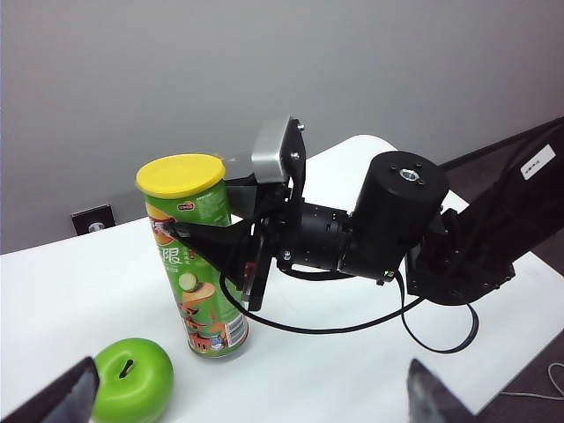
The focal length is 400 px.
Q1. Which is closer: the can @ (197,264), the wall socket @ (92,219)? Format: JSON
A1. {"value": "can"}

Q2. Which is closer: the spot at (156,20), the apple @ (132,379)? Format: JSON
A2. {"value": "apple @ (132,379)"}

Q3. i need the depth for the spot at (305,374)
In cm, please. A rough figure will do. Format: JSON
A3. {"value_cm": 44}

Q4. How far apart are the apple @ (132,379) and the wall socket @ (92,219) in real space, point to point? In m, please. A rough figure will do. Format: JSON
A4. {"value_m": 0.70}

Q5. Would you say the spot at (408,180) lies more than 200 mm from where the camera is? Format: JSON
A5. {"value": true}

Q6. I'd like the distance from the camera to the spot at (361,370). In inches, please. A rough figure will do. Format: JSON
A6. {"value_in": 18}

